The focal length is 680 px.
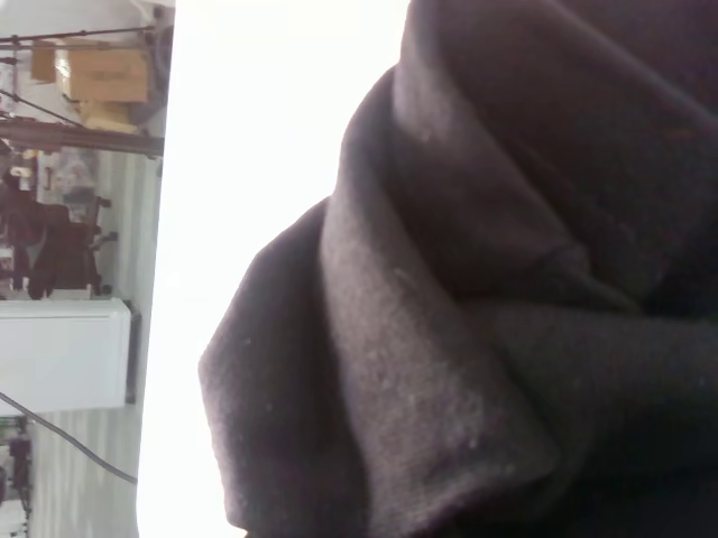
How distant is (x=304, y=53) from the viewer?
0.322 metres

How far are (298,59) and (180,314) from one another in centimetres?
25.1

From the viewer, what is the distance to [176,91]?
1.632 ft

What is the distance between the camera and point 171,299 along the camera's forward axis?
532 millimetres

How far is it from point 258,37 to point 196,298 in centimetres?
19.0

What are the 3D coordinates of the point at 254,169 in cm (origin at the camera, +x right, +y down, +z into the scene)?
(-5.9, -5.7, 38.1)

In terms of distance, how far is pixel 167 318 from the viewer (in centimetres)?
53.9

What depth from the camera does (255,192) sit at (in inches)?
14.98

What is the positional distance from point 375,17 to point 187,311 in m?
0.291

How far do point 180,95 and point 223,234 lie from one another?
0.419 ft

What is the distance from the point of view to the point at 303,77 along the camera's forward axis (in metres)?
0.324

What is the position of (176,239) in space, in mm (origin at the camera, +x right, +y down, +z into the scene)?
(-138, -24, 514)

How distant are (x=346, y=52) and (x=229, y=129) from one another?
0.142 m

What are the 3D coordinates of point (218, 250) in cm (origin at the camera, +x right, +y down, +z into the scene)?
(-9.1, -1.3, 43.6)

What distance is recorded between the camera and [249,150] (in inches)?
15.20

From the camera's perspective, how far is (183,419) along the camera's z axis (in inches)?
20.10

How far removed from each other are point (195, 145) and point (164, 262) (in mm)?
119

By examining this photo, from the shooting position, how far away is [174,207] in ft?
1.689
